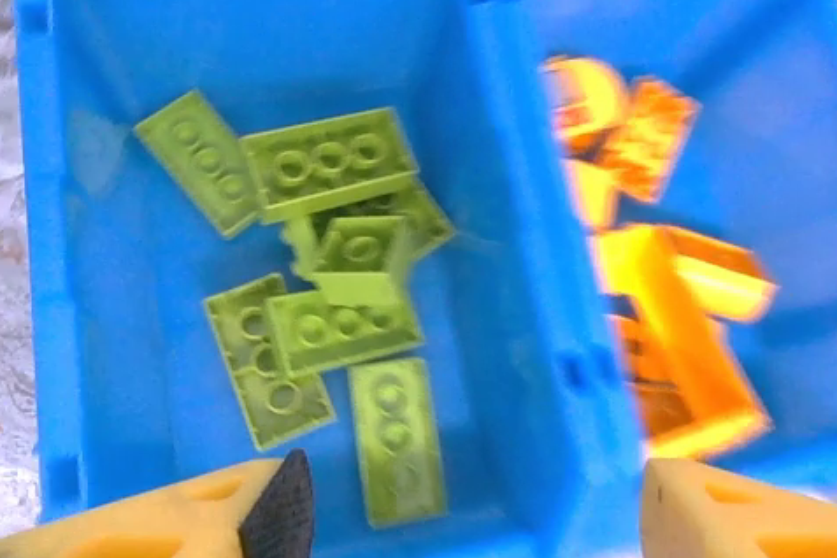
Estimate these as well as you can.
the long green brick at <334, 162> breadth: 36 mm
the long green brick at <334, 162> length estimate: 64 mm
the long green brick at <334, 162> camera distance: 281 mm
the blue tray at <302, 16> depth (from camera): 272 mm
